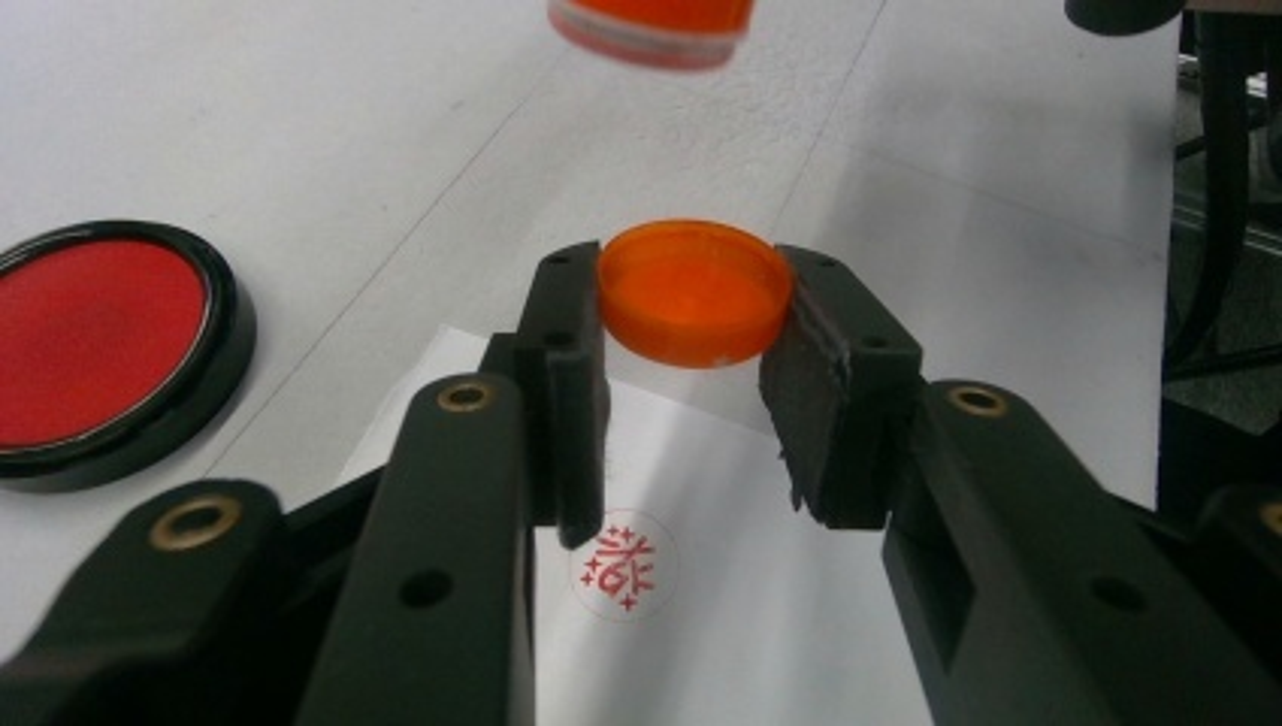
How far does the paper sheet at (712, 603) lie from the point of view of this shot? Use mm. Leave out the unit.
138
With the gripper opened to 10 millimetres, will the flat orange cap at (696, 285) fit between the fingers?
no
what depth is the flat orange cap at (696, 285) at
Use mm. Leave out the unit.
84
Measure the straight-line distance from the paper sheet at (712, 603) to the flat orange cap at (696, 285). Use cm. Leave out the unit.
8.2
